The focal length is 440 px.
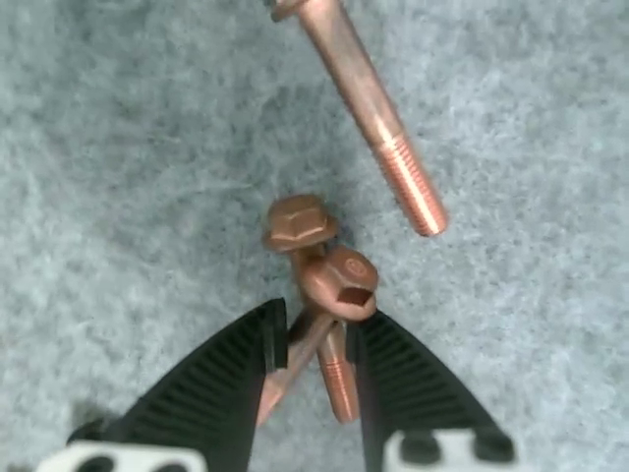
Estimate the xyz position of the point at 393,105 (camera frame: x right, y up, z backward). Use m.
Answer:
(0.020, 0.033, -0.112)

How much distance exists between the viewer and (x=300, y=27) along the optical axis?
11.1 cm

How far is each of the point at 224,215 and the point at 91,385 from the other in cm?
7.7

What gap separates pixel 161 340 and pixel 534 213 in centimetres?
11.9

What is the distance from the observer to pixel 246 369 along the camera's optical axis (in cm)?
9.9

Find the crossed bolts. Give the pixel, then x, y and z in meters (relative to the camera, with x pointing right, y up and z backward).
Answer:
[334, 285], at (0.005, -0.012, -0.105)

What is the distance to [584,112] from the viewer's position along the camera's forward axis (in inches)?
4.56

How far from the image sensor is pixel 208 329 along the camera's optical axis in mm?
141

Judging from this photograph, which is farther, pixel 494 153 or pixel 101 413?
pixel 101 413

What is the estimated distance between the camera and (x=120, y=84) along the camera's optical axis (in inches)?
4.62

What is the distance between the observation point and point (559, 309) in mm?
135

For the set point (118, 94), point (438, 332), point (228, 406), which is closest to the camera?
point (228, 406)

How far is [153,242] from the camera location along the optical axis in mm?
132

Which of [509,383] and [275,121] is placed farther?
[509,383]

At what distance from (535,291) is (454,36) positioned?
0.250 feet

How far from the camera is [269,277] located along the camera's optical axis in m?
0.13

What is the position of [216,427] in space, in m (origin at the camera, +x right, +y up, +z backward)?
(-0.018, -0.036, -0.085)

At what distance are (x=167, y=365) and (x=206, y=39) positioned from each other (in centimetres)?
10.0
